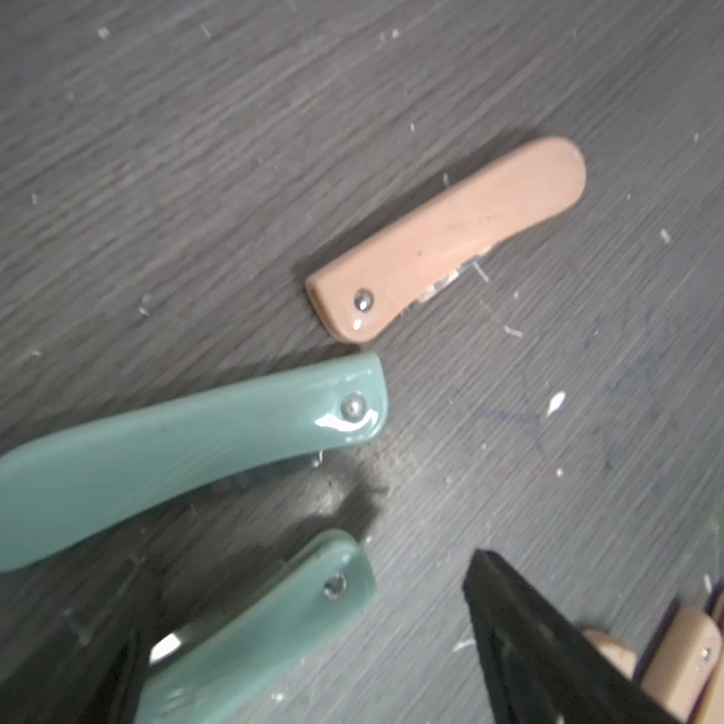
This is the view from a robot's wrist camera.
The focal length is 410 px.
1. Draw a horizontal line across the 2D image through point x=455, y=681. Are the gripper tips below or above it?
In the 2D image, the gripper tips are above point x=455, y=681.
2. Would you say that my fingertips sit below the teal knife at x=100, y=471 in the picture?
Yes.
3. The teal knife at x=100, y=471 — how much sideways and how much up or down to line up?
Move 44 mm to the left and 27 mm up to align with the teal knife at x=100, y=471.
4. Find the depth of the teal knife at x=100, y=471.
Estimated at 87 mm.
